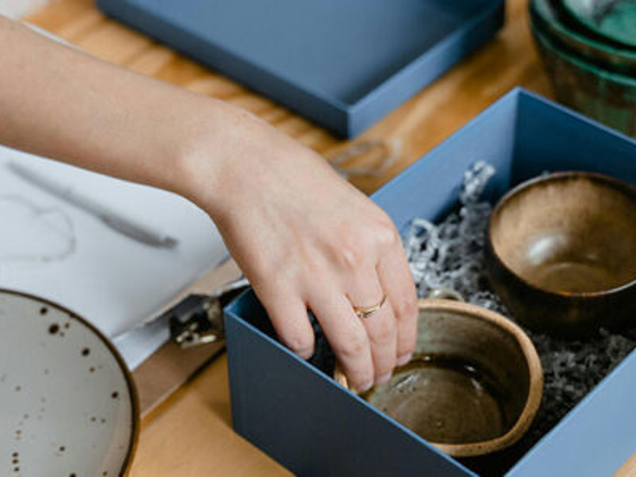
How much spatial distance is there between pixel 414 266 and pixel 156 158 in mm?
226

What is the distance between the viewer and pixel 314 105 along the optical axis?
3.06ft

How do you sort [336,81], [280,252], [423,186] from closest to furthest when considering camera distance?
1. [280,252]
2. [423,186]
3. [336,81]

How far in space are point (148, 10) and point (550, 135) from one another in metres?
0.41

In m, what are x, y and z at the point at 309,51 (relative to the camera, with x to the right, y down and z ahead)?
(-0.01, -0.18, 1.00)

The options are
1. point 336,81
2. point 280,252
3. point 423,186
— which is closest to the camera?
point 280,252

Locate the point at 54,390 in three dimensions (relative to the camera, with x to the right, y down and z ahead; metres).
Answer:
(-0.18, 0.11, 0.72)

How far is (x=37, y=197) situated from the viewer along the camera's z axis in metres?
0.88

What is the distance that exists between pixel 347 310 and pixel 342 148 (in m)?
0.30

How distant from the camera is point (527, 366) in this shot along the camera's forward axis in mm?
675

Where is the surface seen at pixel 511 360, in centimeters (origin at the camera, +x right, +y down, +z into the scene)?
(12, 8, 70)

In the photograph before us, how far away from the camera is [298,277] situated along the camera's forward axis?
2.10 ft

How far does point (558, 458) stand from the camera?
1.97ft

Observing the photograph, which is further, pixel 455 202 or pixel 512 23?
pixel 512 23

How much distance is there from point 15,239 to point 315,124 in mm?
287

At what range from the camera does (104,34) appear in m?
1.05

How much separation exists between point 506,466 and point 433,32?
516 mm

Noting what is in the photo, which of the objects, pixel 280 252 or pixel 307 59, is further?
pixel 307 59

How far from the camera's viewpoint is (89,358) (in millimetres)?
718

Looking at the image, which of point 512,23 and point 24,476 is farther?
point 512,23

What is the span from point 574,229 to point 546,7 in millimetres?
207

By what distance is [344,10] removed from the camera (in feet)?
3.43

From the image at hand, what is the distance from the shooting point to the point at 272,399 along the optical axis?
25.8 inches
